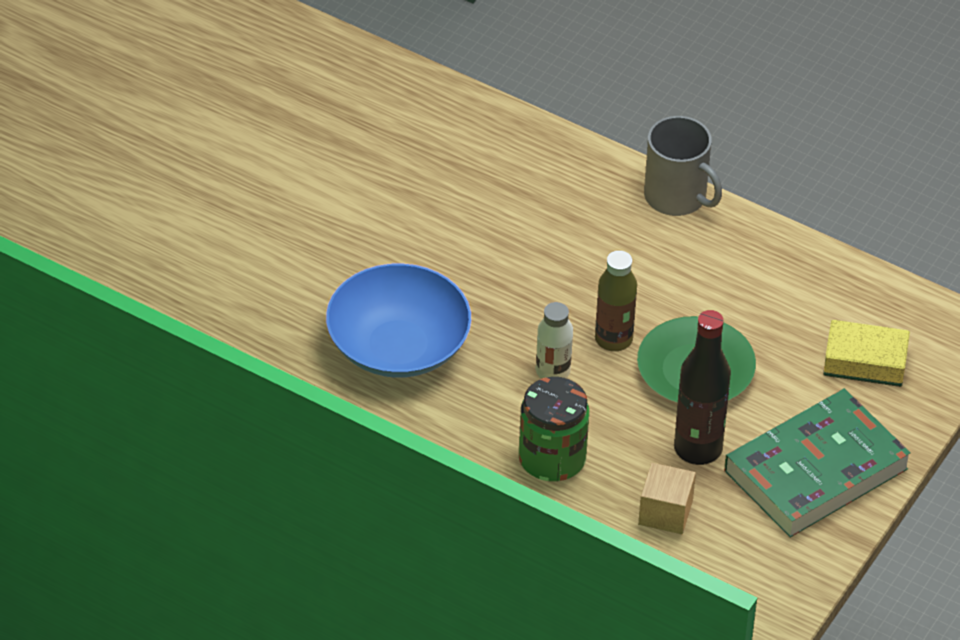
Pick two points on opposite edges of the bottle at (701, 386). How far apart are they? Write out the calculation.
Physical span ~ 5.9 cm
Edges: (679, 385), (728, 389)
Apparent span = sqrt((728 - 679)**2 + (389 - 385)**2) = 49 px
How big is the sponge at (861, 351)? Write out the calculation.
Physical span ~ 9.5 cm
Edges: (827, 347), (905, 358)
Apparent span = sqrt((905 - 827)**2 + (358 - 347)**2) = 79 px
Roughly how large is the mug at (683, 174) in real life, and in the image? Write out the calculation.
Physical span ~ 12.6 cm
Edges: (683, 116), (683, 215)
Apparent span = 215 - 116 = 99 px
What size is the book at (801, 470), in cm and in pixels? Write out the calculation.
Physical span ~ 18.9 cm
Edges: (752, 499), (881, 424)
Apparent span = sqrt((881 - 752)**2 + (499 - 424)**2) = 149 px
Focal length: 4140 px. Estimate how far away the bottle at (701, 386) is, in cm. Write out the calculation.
Distance = focal length * physical span / apparent span = 4140 * 5.9 / 49 = 498.5 cm
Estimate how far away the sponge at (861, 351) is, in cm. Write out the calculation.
Distance = focal length * physical span / apparent span = 4140 * 9.5 / 79 = 497.8 cm
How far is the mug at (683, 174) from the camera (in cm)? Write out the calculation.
Distance = focal length * physical span / apparent span = 4140 * 12.6 / 99 = 526.9 cm
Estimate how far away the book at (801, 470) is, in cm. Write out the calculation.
Distance = focal length * physical span / apparent span = 4140 * 18.9 / 149 = 525.1 cm
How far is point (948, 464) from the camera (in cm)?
621.0
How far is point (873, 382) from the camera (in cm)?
508.9
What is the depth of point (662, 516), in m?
4.91
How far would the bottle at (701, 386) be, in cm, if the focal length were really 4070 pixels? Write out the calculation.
Distance = focal length * physical span / apparent span = 4070 * 5.9 / 49 = 490.1 cm
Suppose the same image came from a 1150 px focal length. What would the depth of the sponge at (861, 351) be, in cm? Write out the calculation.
Distance = focal length * physical span / apparent span = 1150 * 9.5 / 79 = 138.3 cm
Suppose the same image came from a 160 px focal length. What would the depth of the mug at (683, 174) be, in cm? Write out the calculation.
Distance = focal length * physical span / apparent span = 160 * 12.6 / 99 = 20.4 cm
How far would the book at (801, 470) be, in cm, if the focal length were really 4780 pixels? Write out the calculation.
Distance = focal length * physical span / apparent span = 4780 * 18.9 / 149 = 606.3 cm
